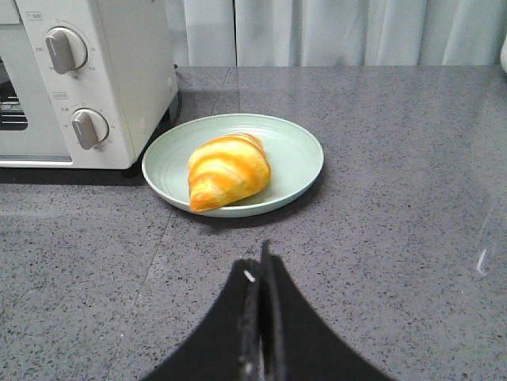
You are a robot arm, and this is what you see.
side shift to align with the bread	2.4 centimetres to the left
side shift to align with the plate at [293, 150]	4.4 centimetres to the right
forward end effector travel left to the plate	34.7 centimetres
fingertips to the bread along approach axis	23.7 centimetres
